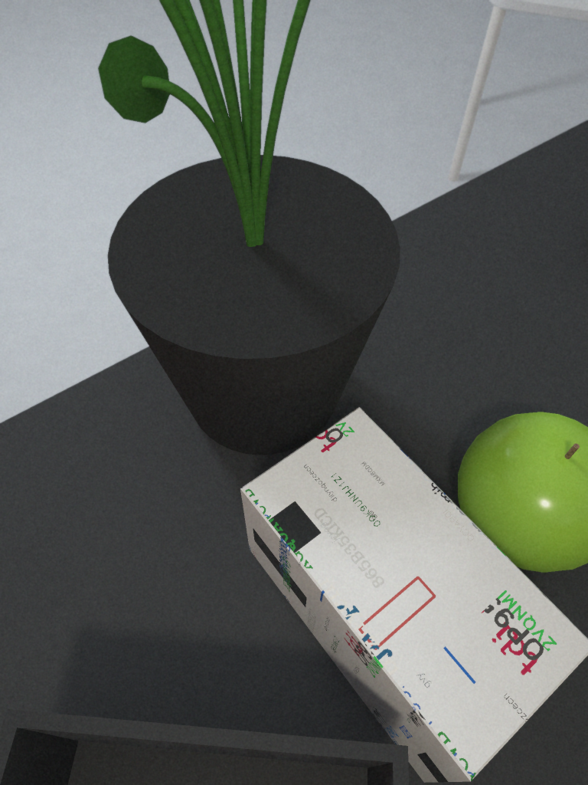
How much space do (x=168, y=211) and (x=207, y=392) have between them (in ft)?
0.30

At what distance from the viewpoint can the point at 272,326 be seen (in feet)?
0.80

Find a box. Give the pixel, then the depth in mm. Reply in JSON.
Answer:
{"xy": [408, 598], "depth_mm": 225}

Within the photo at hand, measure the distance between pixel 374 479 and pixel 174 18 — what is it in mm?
183

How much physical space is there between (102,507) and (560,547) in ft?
0.77

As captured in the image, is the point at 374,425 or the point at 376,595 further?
the point at 374,425

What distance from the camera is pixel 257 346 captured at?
0.24m

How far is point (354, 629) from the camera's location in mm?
218

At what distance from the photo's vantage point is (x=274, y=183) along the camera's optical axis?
0.30 meters

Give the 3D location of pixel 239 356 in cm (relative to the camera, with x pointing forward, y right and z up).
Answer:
(23.6, -2.2, 1.4)

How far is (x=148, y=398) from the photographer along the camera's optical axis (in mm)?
368

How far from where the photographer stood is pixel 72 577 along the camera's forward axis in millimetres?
306

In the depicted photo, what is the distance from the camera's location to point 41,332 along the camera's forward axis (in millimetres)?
1301

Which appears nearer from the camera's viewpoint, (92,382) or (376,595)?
(376,595)

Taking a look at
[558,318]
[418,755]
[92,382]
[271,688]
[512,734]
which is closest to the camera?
[512,734]

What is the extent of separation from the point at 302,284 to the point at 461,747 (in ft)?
0.61

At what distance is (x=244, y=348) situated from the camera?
23.8cm

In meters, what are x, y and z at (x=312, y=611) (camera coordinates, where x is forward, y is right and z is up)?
(0.261, 0.008, -0.097)
